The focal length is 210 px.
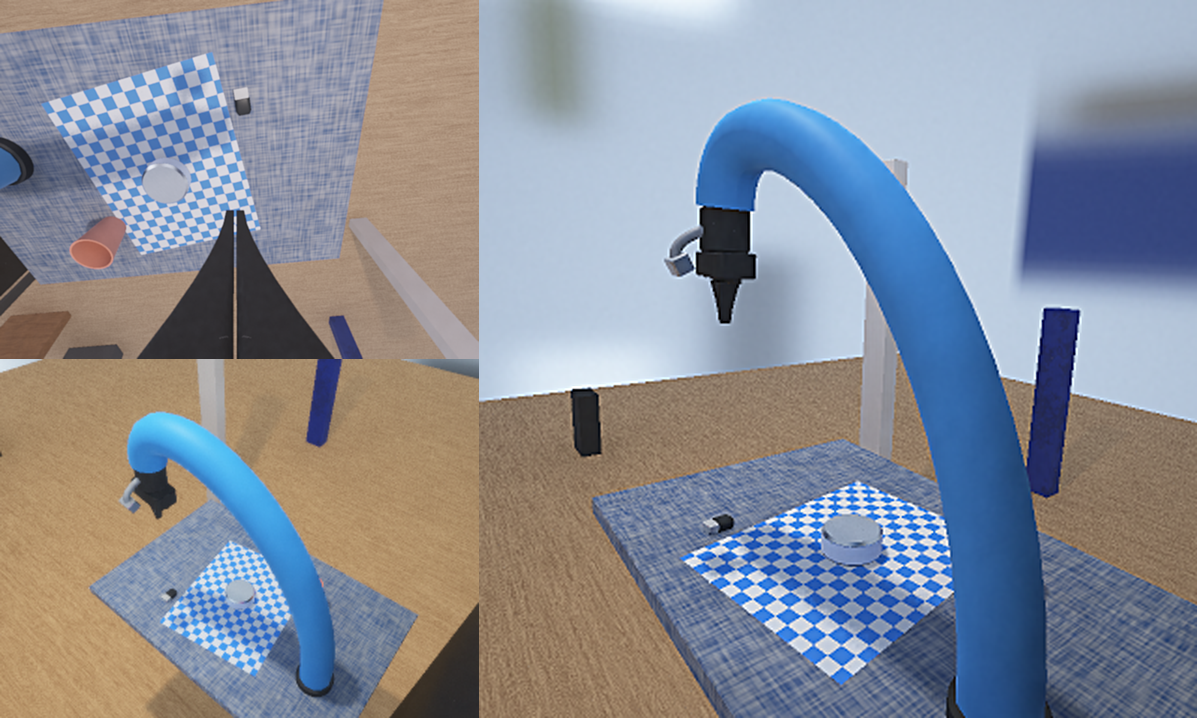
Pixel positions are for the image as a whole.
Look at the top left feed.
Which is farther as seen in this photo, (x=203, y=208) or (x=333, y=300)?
(x=333, y=300)

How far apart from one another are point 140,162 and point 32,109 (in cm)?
18.5

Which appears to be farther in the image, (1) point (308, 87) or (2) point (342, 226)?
(2) point (342, 226)

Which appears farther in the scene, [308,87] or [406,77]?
[406,77]

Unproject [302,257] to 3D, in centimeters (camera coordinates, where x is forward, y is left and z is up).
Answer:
(52.7, -15.9, -19.6)

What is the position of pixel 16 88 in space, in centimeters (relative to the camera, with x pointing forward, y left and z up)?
(33.5, 35.6, 14.5)

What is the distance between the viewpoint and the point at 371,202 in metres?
1.49

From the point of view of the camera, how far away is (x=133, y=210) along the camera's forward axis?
0.45 m

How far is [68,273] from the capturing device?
1.748ft

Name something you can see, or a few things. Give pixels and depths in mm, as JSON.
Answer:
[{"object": "plug", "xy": [242, 101], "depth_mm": 337}, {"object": "cup", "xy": [101, 234], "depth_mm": 396}, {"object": "can", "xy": [166, 180], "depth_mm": 378}]

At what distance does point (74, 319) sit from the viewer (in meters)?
2.05

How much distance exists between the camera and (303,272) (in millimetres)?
1812

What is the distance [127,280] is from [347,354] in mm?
2016

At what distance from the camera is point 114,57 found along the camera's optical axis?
31.9 cm

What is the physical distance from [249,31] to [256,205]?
0.31m

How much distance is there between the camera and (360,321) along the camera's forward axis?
2.19 m

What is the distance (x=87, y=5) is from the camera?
0.95 metres

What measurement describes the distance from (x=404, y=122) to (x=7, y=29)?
2102 millimetres
